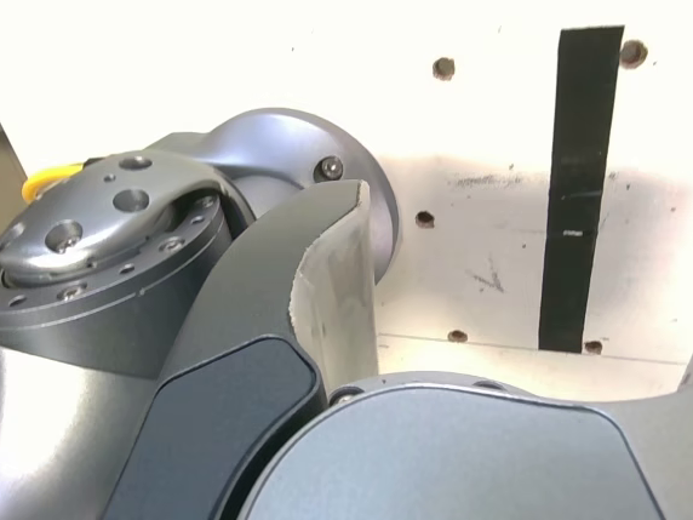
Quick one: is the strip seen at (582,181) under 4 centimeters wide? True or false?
True.

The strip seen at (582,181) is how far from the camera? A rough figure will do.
19 centimeters.

